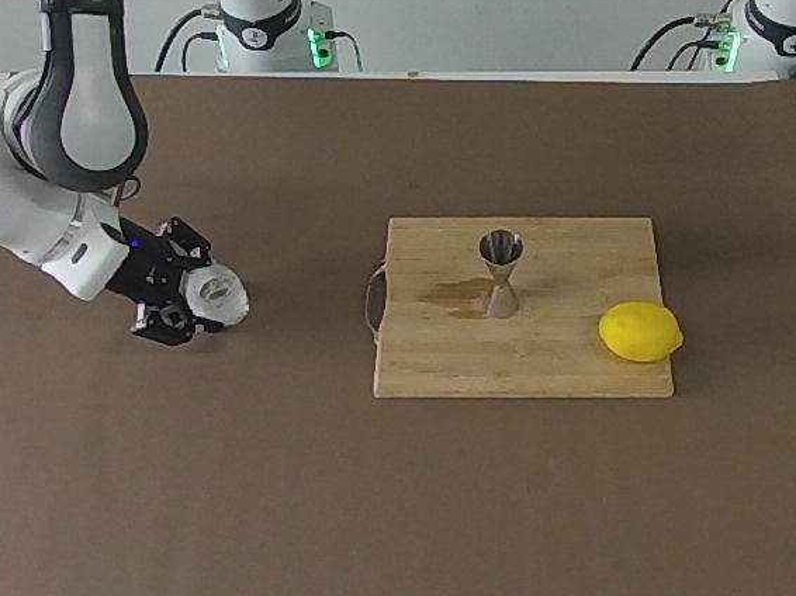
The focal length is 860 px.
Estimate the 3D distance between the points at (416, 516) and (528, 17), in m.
1.338
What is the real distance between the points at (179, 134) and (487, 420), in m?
0.597
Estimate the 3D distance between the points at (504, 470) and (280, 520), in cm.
23.3
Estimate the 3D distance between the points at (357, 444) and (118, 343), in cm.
31.0
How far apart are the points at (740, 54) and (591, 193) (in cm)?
42.1
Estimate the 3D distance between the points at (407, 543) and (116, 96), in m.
0.504
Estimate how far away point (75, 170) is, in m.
0.742
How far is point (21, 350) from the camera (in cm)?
98.3
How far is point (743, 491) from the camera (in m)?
0.898
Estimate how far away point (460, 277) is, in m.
1.030
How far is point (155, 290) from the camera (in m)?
0.928
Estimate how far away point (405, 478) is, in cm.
89.9
